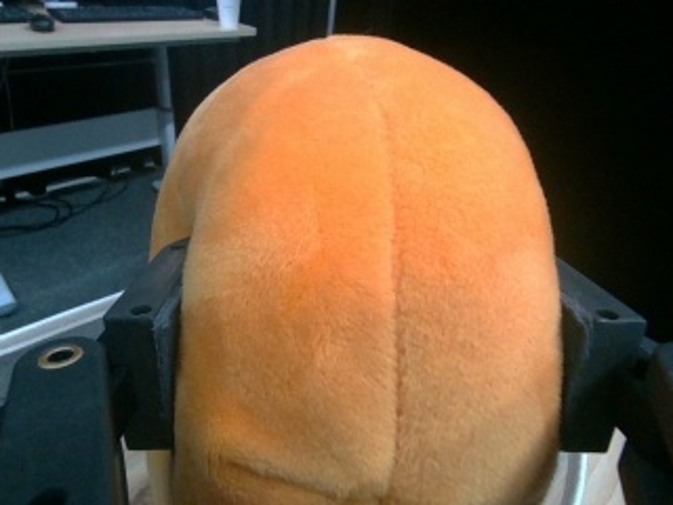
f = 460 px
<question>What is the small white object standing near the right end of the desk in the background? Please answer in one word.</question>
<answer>Cup</answer>
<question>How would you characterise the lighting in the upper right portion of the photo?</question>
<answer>The upper right portion is very dark, with almost no detail visible.</answer>
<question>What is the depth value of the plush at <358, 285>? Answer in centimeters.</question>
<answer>About 6.3 cm</answer>
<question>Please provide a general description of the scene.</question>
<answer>A fuzzy orange object with a seam down its surface is positioned between two black gripper jaws and fills much of the view. Behind it on the left is a desk with a white cup and computer peripherals, with cables lying on the dark floor below. The background on the right is almost entirely black.</answer>
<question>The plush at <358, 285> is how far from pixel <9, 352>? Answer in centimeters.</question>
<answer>About 20.8 cm</answer>
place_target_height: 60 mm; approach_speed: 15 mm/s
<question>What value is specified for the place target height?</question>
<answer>The place target height is specified as 60 mm.</answer>
